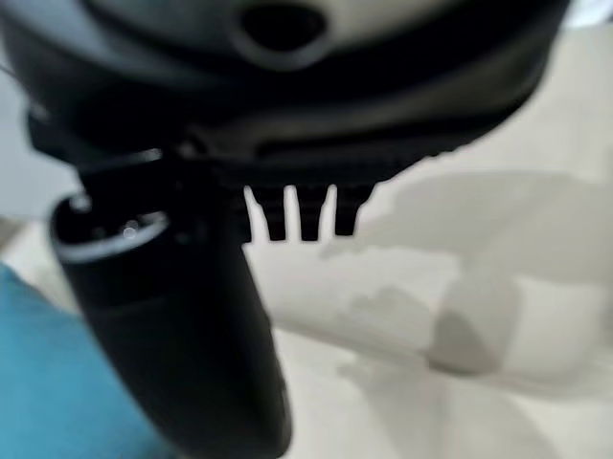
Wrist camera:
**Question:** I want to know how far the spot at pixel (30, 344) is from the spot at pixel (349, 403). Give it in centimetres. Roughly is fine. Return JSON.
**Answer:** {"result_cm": 39}

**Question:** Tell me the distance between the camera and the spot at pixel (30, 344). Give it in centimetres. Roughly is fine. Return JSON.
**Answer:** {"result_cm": 36}

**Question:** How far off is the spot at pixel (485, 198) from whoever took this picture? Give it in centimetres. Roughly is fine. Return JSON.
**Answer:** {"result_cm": 20}

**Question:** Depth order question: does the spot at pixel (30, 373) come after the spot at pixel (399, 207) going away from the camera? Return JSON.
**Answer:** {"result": true}

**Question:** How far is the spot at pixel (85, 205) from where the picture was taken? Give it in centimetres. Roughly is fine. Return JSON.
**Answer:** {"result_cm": 7}

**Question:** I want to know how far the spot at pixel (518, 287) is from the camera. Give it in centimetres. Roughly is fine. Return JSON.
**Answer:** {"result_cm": 19}

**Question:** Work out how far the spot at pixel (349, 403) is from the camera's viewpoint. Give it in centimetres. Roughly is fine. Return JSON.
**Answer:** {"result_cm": 28}

